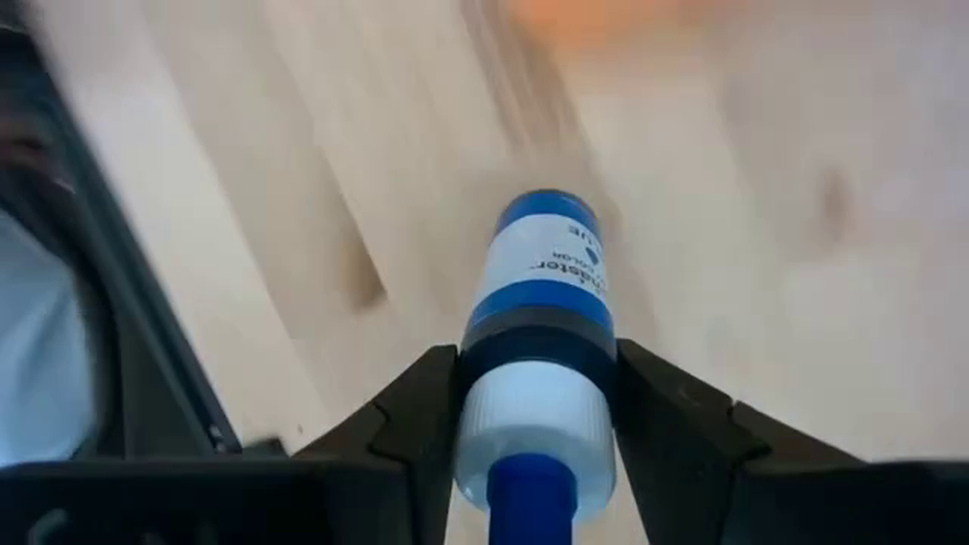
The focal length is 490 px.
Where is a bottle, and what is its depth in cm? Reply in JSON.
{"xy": [536, 459], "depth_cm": 7.3}
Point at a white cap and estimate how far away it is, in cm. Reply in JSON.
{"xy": [536, 407], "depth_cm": 7.5}
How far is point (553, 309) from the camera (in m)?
0.089
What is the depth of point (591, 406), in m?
0.080
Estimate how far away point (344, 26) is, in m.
0.177
